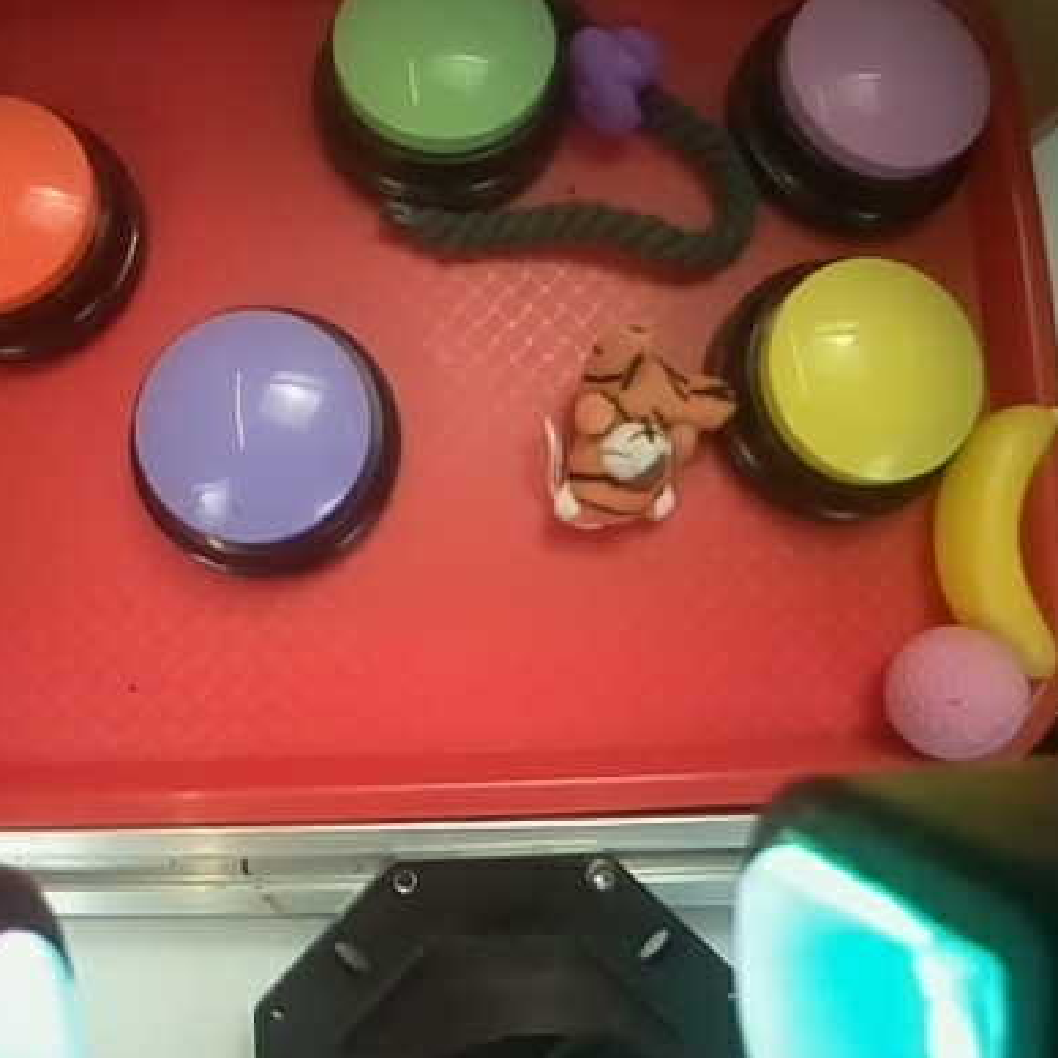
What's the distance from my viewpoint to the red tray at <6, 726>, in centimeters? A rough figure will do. The red tray at <6, 726> sits about 28 cm away.
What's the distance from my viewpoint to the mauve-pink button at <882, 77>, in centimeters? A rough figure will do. The mauve-pink button at <882, 77> sits about 28 cm away.
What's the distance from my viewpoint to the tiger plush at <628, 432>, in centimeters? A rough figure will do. The tiger plush at <628, 432> sits about 26 cm away.
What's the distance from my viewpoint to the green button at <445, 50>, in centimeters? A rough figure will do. The green button at <445, 50> sits about 27 cm away.
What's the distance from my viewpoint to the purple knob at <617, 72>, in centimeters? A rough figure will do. The purple knob at <617, 72> sits about 28 cm away.
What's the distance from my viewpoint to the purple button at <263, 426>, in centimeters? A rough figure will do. The purple button at <263, 426> sits about 26 cm away.
